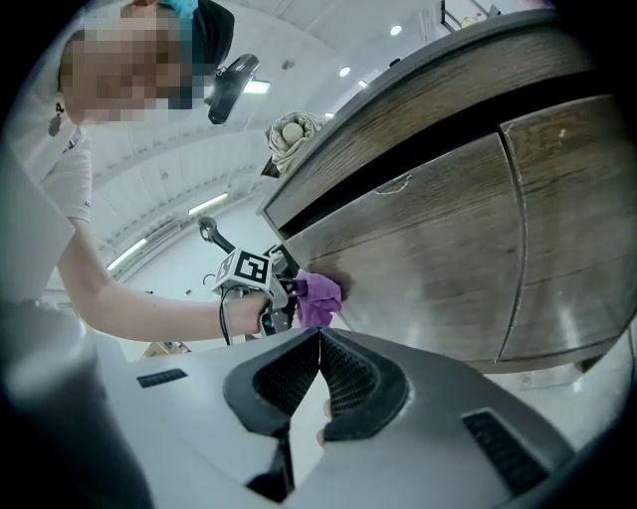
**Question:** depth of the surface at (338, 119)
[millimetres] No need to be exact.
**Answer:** 129 millimeters

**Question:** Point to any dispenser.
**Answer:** not in this picture

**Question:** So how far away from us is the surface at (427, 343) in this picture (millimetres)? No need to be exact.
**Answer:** 266 millimeters

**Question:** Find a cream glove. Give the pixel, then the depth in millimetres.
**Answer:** not in frame

